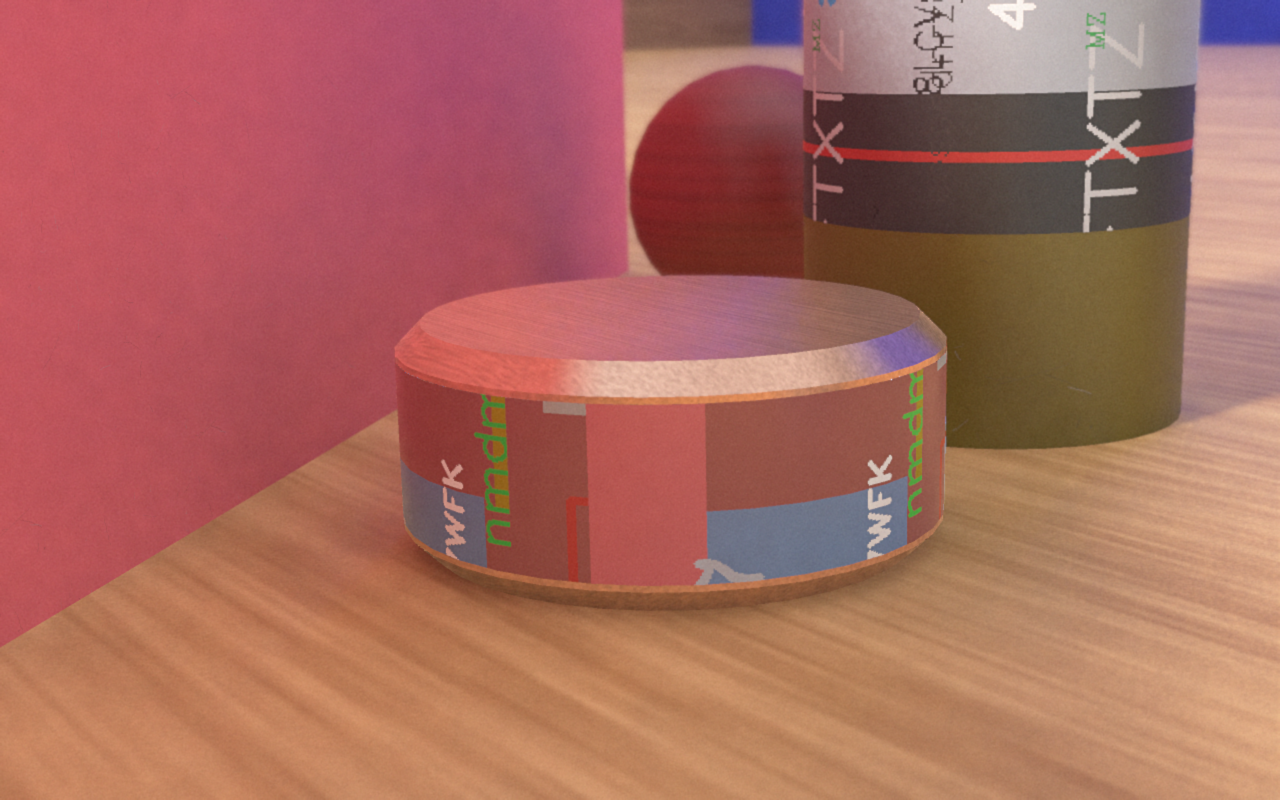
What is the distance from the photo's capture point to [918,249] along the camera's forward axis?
12.34 inches

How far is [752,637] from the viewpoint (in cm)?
22.4

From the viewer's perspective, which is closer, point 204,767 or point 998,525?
point 204,767

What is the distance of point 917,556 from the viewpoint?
0.255m

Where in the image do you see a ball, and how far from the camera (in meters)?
(724,177), 0.425 meters

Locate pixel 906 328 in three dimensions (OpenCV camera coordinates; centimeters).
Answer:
(3.9, -1.0, 24.6)

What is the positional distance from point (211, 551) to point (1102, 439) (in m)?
0.163

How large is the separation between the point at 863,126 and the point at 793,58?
2895 mm

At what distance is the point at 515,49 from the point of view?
431mm

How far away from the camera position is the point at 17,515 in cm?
22.9

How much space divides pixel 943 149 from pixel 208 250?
5.12 inches

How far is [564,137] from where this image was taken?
0.476 meters

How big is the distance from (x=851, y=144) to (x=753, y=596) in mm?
117

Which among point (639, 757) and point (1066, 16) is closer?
point (639, 757)

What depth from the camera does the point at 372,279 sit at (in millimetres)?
346

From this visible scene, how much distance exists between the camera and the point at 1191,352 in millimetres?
400

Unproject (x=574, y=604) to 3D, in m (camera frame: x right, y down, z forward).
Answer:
(-0.009, 0.028, 0.237)

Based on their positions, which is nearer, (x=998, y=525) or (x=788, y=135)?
(x=998, y=525)
